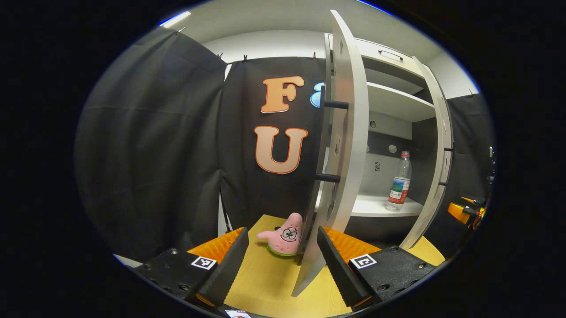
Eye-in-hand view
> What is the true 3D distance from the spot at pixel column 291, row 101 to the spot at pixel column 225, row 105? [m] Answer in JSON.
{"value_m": 0.433}
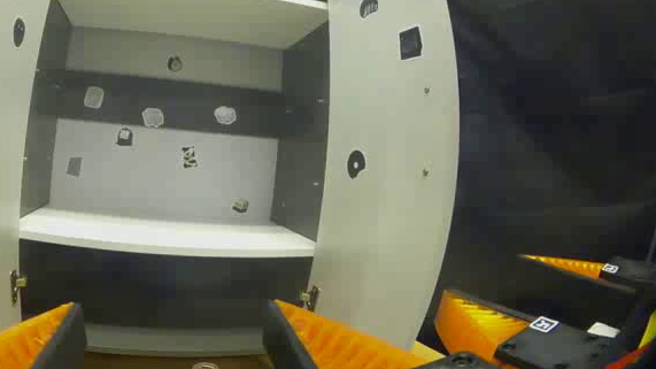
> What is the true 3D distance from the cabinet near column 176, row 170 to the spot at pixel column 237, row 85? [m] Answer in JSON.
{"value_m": 0.259}
